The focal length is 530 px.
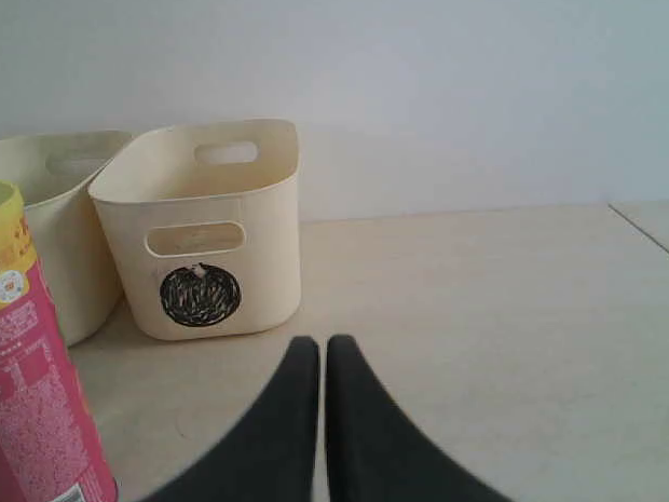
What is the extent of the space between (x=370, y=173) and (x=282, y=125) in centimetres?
13.4

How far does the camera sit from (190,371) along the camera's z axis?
0.449m

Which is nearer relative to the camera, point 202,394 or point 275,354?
point 202,394

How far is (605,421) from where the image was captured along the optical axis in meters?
0.376

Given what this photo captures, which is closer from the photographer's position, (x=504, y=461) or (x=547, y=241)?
(x=504, y=461)

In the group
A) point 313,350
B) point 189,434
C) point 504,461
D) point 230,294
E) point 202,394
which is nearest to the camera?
point 313,350

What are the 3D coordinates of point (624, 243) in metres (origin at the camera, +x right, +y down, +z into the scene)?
(0.321, -0.009, 0.599)

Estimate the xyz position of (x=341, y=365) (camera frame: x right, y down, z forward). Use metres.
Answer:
(0.001, 0.021, 0.101)

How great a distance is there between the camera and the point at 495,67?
0.610 metres

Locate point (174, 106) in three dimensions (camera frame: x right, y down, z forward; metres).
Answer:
(-0.191, -0.172, 0.627)

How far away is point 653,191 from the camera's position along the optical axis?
69.0cm

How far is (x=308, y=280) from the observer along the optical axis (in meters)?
0.571

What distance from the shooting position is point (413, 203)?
0.695 meters

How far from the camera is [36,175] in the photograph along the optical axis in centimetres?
63.8

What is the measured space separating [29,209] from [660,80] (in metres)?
0.671

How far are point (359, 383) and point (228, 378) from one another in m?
0.366

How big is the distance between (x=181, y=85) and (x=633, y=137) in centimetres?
54.7

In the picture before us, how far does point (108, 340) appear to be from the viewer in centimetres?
49.7

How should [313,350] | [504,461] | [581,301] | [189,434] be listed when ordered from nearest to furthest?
[313,350] → [504,461] → [189,434] → [581,301]

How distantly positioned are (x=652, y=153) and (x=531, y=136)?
0.154 metres

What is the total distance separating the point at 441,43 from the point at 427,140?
0.113 m

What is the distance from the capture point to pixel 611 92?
62.6 centimetres

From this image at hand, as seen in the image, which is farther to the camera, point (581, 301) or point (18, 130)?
point (18, 130)
